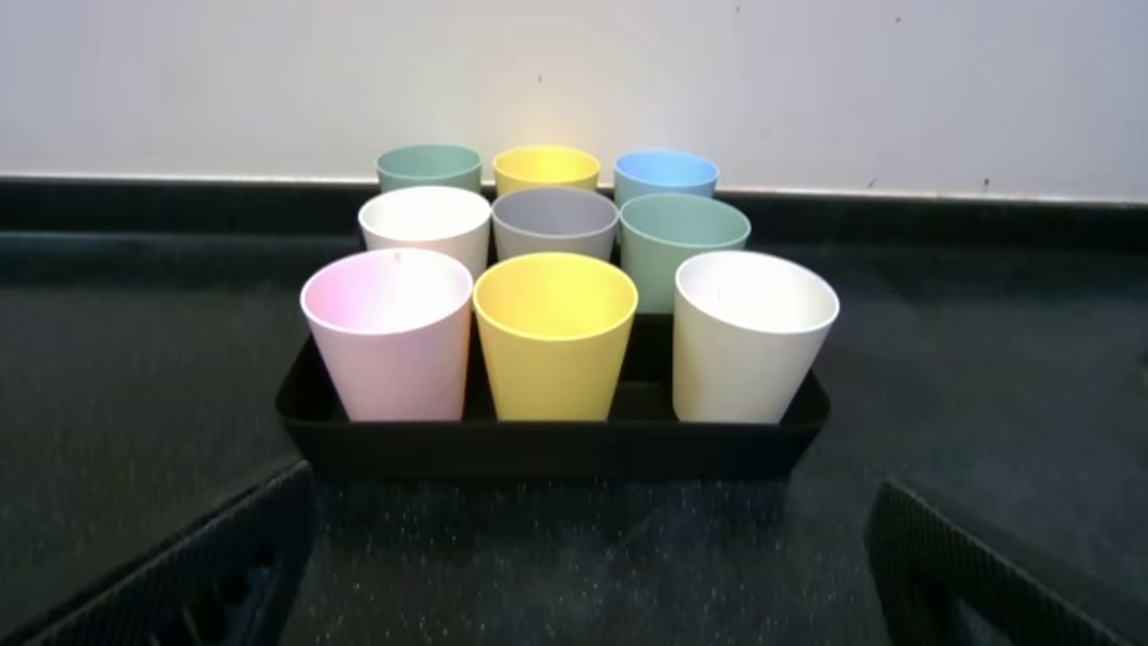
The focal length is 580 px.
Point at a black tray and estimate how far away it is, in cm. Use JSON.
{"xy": [639, 445], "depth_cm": 26.5}
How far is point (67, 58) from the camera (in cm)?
41.2
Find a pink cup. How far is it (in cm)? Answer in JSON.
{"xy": [384, 302], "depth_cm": 28.6}
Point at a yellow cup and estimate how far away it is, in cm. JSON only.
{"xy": [556, 298], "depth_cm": 29.7}
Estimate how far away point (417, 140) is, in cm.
45.2
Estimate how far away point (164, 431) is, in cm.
30.1
